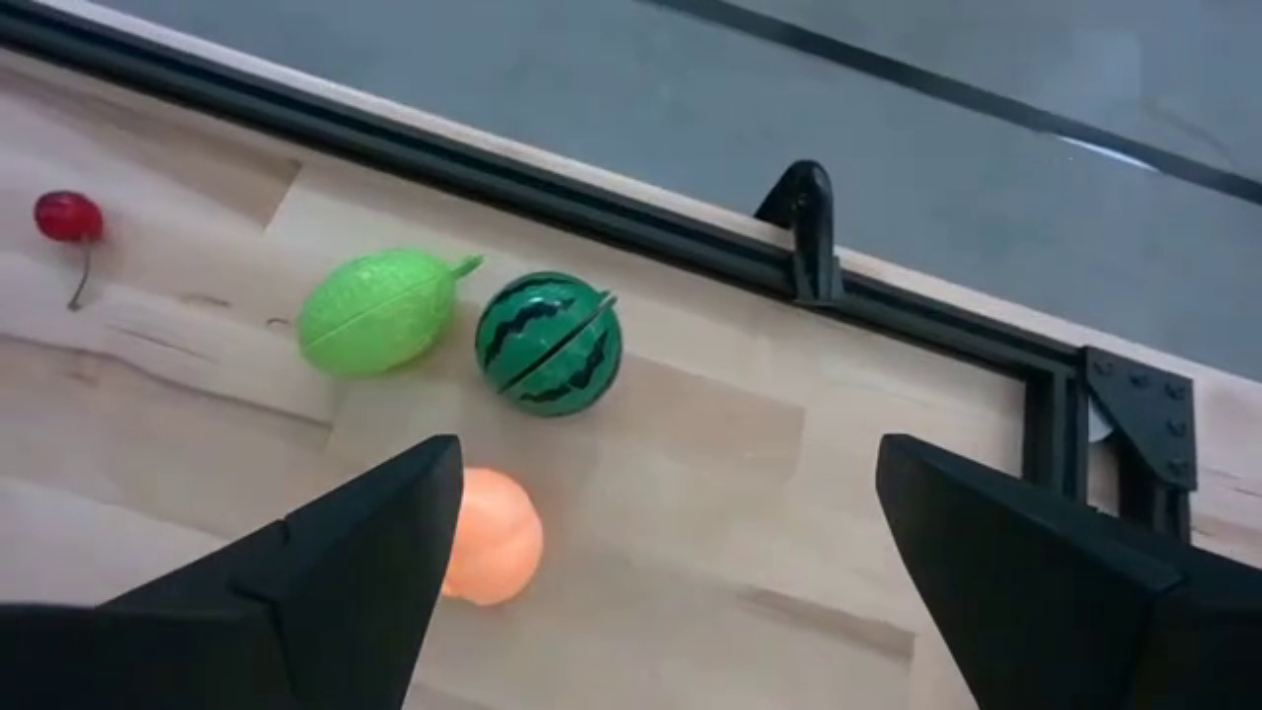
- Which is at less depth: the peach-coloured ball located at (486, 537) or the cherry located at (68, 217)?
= peach-coloured ball
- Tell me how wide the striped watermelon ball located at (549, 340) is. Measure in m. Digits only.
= 0.059
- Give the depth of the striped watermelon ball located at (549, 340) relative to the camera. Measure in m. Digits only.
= 0.250
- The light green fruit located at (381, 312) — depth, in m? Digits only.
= 0.261
